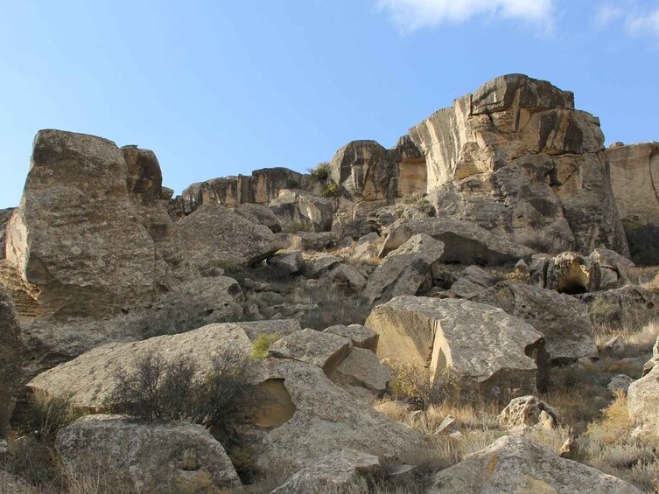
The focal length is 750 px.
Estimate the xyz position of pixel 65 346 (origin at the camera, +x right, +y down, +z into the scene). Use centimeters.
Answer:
(-322, 122, 922)

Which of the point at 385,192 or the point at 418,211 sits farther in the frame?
the point at 385,192

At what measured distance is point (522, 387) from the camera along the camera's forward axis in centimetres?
709

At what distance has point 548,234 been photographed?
2107cm

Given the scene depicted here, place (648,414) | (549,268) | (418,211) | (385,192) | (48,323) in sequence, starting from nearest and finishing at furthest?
(648,414), (48,323), (549,268), (418,211), (385,192)

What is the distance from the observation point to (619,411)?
6.06m

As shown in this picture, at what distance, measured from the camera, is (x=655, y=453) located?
5.00 m

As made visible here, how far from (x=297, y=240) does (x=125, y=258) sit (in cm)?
1067

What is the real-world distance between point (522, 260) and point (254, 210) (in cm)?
1145

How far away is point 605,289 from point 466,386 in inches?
300

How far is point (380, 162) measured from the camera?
31432mm

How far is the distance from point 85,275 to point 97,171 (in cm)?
169

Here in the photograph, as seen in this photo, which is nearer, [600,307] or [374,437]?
[374,437]

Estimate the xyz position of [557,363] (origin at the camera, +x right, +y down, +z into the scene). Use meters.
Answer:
(2.72, 1.39, 8.96)

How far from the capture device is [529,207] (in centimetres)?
2175

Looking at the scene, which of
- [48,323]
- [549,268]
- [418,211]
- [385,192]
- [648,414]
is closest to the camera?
[648,414]

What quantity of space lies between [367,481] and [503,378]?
3110mm

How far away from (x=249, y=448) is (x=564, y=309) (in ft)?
18.5

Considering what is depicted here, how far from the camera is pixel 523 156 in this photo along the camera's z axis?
23029 mm

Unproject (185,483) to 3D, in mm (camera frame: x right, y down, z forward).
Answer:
(-867, 1433, 4557)

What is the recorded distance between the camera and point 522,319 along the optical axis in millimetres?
9139

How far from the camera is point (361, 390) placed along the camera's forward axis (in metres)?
7.19

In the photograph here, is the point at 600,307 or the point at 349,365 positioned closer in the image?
the point at 349,365
